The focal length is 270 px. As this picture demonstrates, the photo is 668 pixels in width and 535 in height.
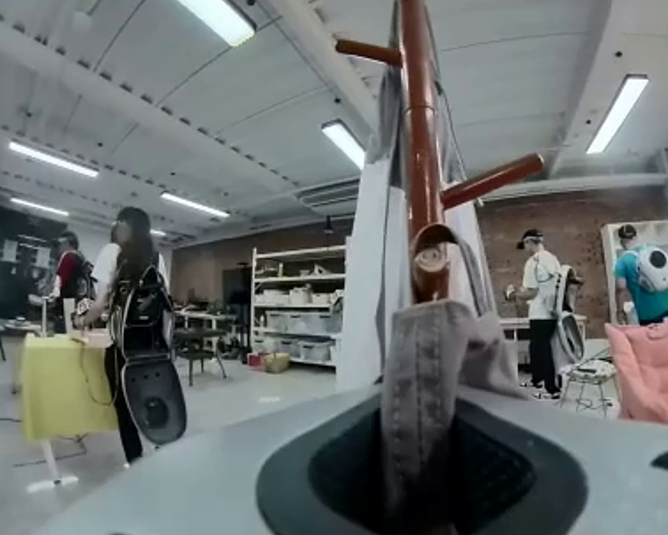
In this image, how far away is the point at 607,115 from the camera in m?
1.265

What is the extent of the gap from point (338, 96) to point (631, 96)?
247.8cm

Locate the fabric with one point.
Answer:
(421, 380)

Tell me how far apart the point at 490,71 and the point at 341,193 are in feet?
8.545

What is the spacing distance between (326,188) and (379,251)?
3.905 m

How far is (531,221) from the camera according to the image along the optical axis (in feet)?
9.583

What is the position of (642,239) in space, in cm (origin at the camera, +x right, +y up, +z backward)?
(380.8, 33.6, -191.2)

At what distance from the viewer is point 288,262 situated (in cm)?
437.2

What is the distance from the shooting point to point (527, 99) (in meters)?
1.786

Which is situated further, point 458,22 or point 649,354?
point 458,22

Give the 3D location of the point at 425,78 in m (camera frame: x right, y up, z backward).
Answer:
(0.081, 0.194, -0.224)

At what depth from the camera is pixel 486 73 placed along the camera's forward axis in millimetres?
1631

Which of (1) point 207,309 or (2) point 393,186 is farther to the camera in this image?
(1) point 207,309

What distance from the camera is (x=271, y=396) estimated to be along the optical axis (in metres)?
2.716

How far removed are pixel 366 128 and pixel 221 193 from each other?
2.767 meters

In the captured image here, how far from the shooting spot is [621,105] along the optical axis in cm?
108.1

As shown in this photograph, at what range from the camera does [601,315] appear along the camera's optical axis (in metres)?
2.261

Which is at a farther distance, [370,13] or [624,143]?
[624,143]
